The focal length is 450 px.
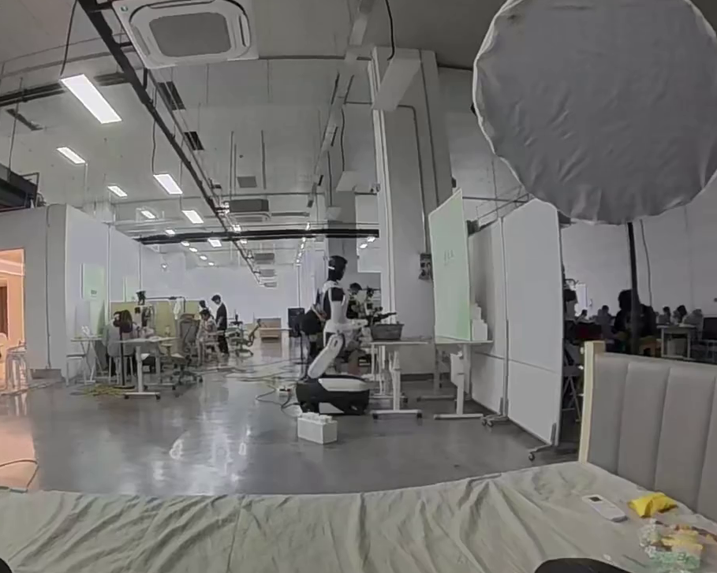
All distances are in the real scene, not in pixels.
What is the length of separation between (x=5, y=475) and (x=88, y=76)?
12.256 ft

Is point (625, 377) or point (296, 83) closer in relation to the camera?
point (625, 377)

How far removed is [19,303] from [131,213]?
2608 millimetres

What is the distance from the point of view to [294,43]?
20.439 feet

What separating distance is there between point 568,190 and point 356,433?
9.031 ft

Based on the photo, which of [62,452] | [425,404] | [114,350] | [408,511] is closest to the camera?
[408,511]

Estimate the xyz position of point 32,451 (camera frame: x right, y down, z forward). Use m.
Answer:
(-2.482, 1.242, 2.658)

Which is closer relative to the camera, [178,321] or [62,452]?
[62,452]

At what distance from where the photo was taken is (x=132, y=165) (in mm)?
7465

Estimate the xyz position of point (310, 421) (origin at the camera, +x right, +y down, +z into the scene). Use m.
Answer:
(-0.360, 1.051, 3.384)

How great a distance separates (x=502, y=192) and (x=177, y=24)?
5759 mm

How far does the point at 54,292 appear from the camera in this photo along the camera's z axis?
607.3 cm

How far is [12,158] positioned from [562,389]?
849.3 centimetres

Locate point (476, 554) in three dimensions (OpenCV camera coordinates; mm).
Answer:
(261, 527, 788)

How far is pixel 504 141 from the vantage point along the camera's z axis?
1407mm

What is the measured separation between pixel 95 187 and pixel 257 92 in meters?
3.433

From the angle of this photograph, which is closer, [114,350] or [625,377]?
[625,377]

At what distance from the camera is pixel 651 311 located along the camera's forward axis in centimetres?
401.9

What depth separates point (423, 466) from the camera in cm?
273.6

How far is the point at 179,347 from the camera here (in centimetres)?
618.5

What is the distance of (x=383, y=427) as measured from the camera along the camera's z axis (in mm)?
3784

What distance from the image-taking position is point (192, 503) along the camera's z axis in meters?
1.012

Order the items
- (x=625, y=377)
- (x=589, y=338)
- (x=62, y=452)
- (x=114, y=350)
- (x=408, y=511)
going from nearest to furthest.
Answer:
1. (x=408, y=511)
2. (x=625, y=377)
3. (x=62, y=452)
4. (x=589, y=338)
5. (x=114, y=350)
